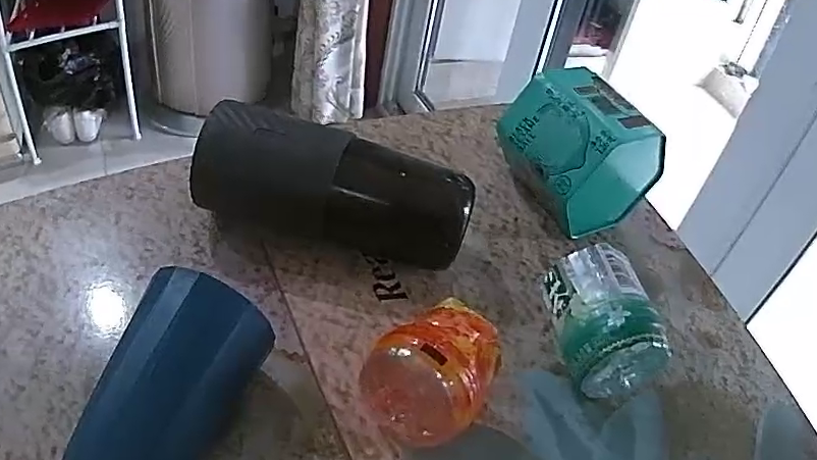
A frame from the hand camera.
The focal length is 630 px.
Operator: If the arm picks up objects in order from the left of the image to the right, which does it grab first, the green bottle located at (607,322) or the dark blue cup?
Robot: the dark blue cup
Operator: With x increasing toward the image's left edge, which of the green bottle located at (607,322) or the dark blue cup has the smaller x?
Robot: the green bottle
